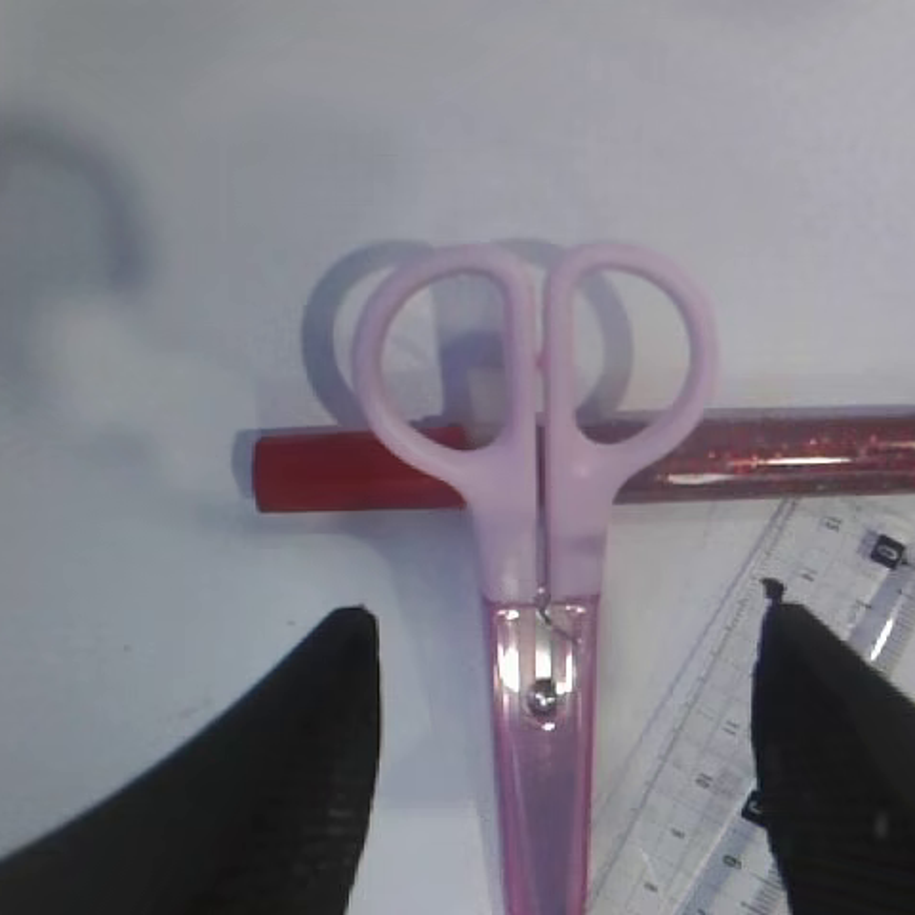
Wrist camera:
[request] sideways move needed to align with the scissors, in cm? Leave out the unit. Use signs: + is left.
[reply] +0.4
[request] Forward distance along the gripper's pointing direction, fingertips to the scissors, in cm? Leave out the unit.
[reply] 2.4
